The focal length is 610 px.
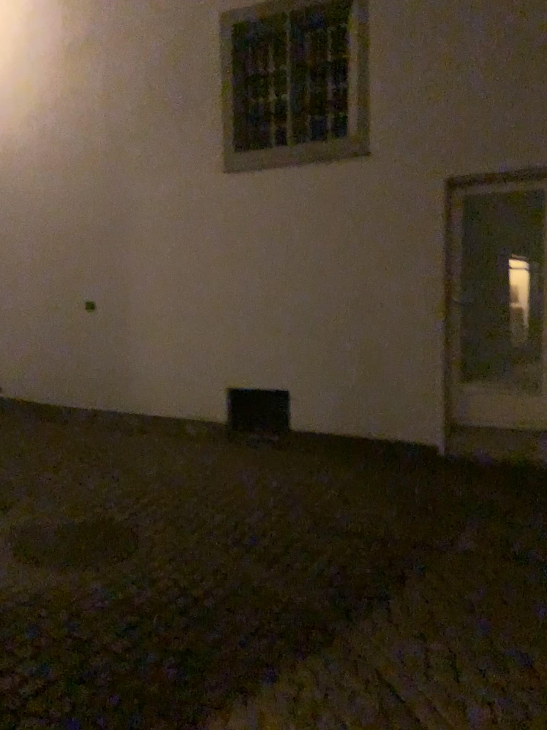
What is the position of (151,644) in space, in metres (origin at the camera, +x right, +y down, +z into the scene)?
(-0.50, 1.18, 2.49)

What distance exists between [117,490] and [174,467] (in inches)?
20.7

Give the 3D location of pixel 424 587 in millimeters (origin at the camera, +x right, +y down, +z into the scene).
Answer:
(747, 1130, 2977)

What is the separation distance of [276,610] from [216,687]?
620 mm

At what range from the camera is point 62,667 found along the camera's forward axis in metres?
2.31

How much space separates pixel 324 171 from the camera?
480cm

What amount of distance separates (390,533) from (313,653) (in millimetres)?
1214

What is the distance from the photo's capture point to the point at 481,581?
3.00 meters

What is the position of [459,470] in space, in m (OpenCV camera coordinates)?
(1.36, 0.82, 4.41)

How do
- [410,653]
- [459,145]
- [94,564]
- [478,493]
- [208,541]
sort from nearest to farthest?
[410,653]
[94,564]
[208,541]
[478,493]
[459,145]

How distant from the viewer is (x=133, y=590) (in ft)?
9.72

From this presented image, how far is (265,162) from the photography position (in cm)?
495

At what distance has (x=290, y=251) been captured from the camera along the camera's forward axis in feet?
16.2

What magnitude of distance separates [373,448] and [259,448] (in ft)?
3.02

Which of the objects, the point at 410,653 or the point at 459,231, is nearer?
the point at 410,653

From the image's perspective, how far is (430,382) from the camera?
4598mm

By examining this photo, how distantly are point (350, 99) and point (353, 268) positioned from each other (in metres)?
1.29

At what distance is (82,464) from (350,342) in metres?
2.32

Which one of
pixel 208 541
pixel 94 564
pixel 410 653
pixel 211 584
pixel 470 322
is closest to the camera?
pixel 410 653

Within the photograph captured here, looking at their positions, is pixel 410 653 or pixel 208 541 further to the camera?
pixel 208 541

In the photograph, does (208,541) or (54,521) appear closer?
(208,541)

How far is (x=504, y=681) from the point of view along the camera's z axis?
226cm

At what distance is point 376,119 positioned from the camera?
15.1 ft
